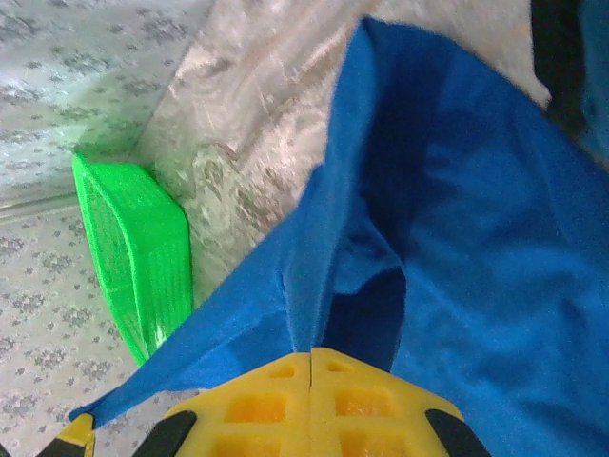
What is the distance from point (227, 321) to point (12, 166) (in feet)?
1.506

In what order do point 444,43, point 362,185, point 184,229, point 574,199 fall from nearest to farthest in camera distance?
1. point 574,199
2. point 444,43
3. point 362,185
4. point 184,229

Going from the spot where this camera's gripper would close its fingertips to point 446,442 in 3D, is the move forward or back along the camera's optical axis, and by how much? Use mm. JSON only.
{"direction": "back", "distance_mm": 39}

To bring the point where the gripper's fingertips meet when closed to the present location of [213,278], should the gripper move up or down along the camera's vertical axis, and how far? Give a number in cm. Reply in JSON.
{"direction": "down", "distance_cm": 3.7}

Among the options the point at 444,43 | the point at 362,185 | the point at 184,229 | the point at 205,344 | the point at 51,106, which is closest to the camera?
the point at 444,43

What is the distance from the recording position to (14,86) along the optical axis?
1.199 feet

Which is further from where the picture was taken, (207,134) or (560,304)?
(207,134)

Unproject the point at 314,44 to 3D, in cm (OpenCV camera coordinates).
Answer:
(0.6, -13.2, 26.5)

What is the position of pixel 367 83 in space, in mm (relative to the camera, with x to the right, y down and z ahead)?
(33, -77, 197)

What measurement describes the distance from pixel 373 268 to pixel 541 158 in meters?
0.112

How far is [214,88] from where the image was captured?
38.6 centimetres

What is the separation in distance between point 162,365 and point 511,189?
0.379 m

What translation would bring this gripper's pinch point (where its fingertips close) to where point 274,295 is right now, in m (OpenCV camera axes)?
(-0.028, 0.022, 0.225)

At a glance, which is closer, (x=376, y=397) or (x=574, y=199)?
(x=376, y=397)

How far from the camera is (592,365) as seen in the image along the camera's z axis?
175 mm

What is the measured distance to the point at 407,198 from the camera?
0.230 meters

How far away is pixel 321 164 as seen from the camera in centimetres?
27.2

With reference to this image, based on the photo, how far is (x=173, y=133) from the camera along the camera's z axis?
501 mm

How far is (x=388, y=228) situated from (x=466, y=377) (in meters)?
0.101

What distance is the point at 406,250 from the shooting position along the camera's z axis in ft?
0.775

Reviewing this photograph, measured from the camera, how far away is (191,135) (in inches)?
18.08

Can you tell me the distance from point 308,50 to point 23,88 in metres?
0.305

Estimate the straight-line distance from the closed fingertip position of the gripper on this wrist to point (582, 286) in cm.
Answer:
14.8

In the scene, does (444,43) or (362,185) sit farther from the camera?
(362,185)

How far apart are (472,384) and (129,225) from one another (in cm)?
42.1

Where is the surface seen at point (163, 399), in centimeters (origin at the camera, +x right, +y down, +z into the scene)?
(-31.1, 37.1, 80.3)

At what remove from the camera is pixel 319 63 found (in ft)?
0.874
